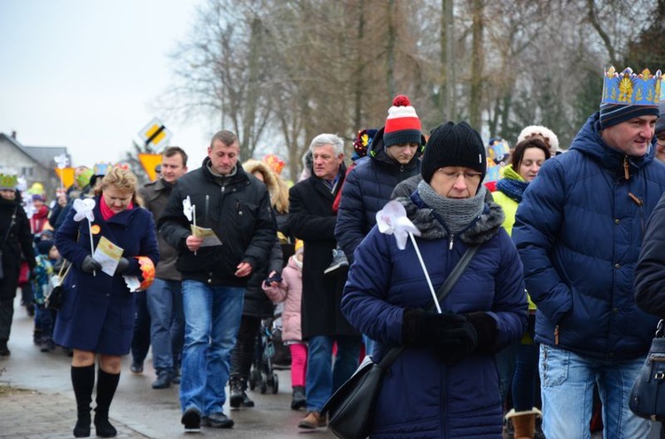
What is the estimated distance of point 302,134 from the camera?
7717 centimetres

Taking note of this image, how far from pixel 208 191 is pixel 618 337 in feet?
24.4

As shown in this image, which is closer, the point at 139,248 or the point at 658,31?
the point at 139,248

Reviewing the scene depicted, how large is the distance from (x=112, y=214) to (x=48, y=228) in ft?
64.8

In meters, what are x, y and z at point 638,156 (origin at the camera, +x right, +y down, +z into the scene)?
(1.43, -0.29, 10.34)

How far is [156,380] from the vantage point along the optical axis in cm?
2255

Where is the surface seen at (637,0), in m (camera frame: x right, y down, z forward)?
(4.44, -3.18, 32.15)

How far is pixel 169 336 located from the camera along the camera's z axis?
22.5 m

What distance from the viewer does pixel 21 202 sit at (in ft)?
93.3

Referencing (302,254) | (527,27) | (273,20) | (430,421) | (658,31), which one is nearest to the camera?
(430,421)

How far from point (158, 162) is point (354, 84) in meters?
13.9

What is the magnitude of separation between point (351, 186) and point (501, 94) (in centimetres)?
5702

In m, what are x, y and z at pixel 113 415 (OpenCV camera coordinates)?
(-1.81, 1.63, 18.37)

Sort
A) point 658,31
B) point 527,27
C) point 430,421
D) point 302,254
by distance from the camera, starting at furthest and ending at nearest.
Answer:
1. point 527,27
2. point 658,31
3. point 302,254
4. point 430,421

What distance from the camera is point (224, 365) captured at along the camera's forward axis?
1719 centimetres

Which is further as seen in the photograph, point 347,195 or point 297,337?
point 297,337

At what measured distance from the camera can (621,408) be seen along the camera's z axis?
10.3m

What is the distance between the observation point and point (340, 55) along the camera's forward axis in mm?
52298

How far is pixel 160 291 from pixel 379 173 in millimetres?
7550

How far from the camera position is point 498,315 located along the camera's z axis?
8.99 meters

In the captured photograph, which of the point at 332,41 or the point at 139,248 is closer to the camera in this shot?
the point at 139,248

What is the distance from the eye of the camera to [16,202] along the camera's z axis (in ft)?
90.8

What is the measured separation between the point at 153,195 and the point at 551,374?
13.1m
